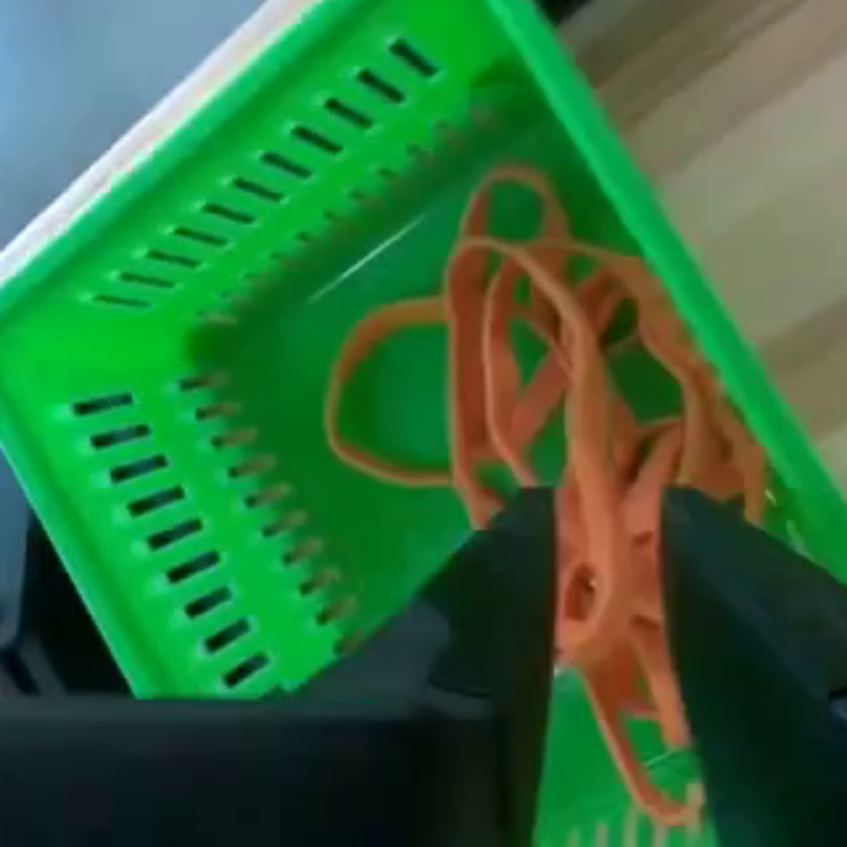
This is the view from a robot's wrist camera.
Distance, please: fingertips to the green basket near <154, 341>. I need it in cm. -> 10.8 centimeters
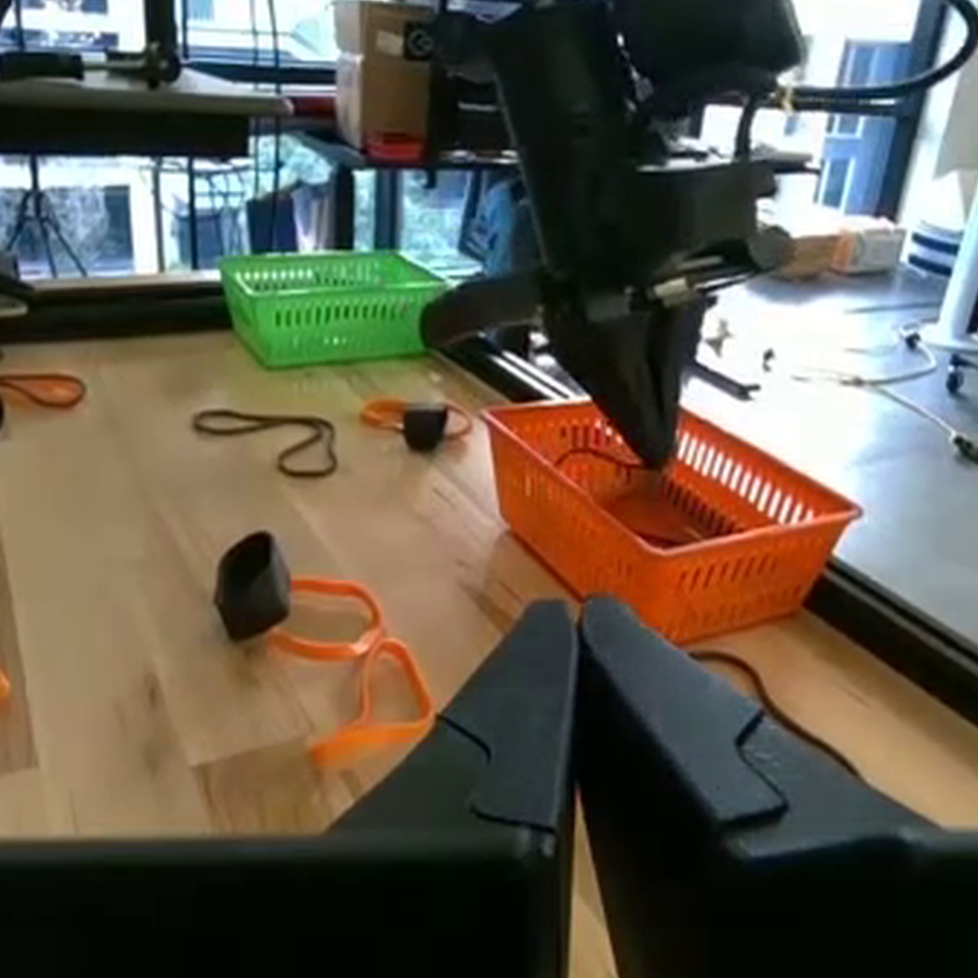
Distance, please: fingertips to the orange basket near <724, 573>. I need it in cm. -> 27.8 centimeters
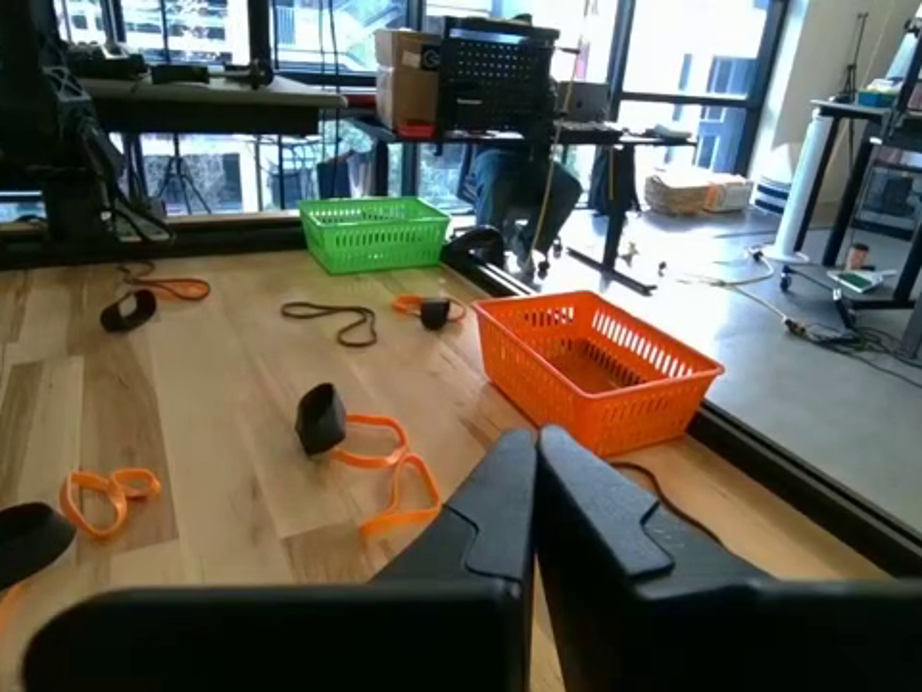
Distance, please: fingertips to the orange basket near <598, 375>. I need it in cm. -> 38.5 centimeters
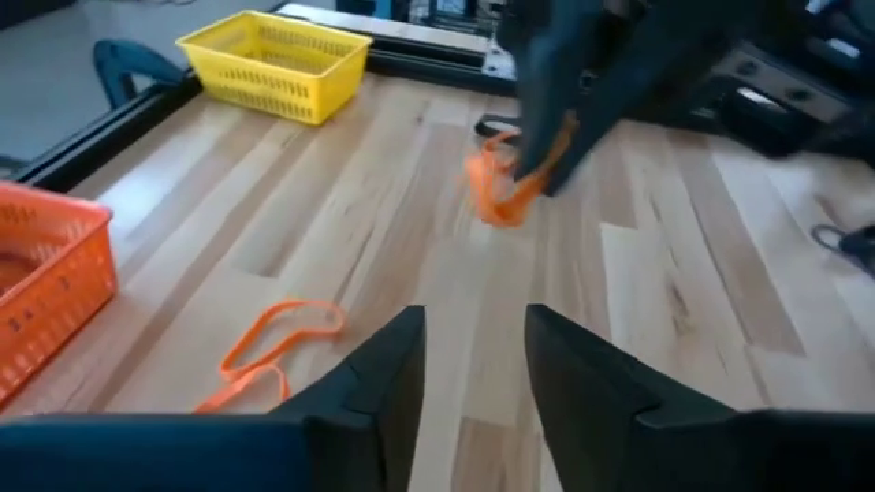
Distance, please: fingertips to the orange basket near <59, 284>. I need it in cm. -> 23.5 centimeters
